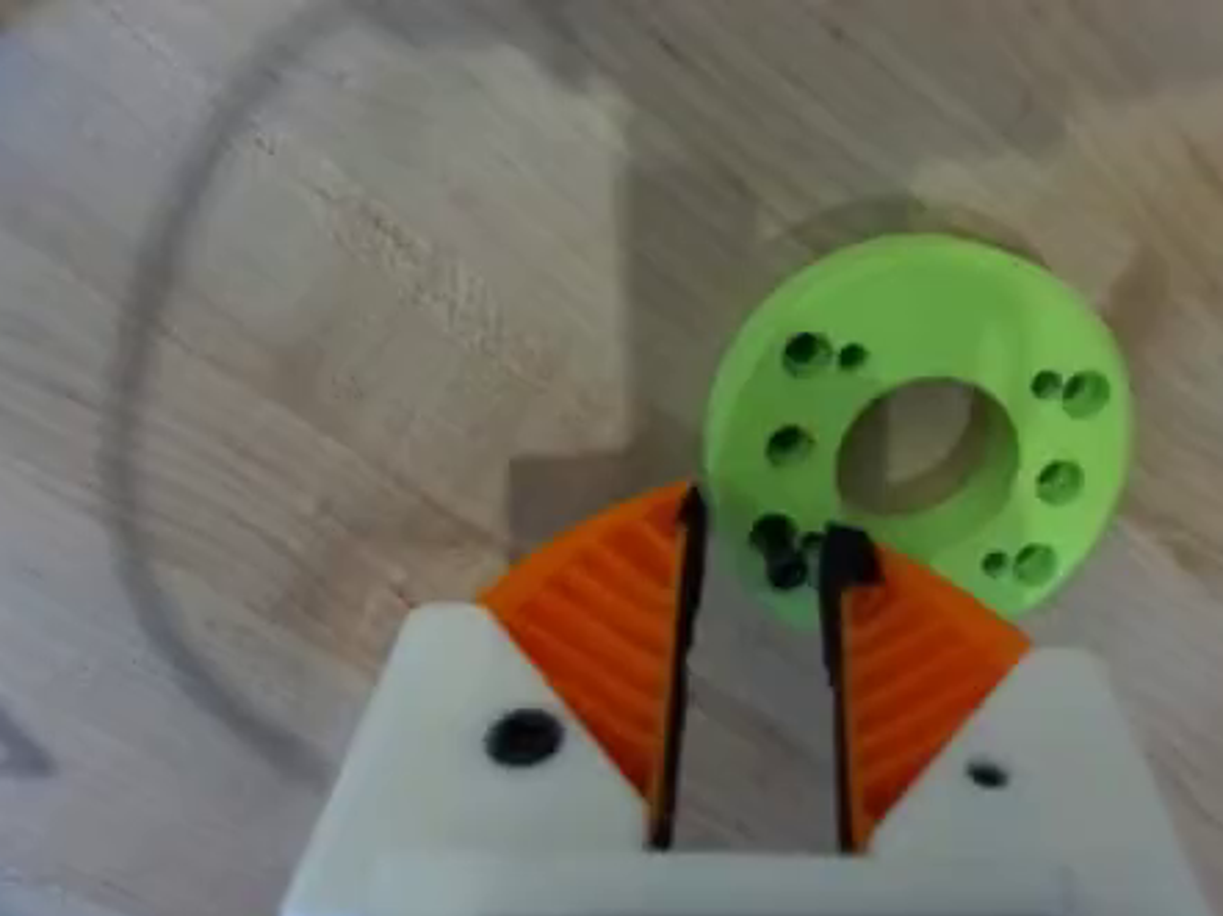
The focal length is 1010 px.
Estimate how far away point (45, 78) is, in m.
0.180
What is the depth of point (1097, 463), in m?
0.207
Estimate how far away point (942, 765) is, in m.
0.119
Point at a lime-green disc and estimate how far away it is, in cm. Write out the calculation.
Pixel: (911, 308)
Edge pixels: (708, 432), (1131, 421)
Span in the image = sqrt((1131 - 708)^2 + (432 - 421)^2) = 423 px
True span: about 8.5 cm
Distance from the camera = focal length * true span / span in the image = 1010 * 8.5 / 423 = 20.3 cm
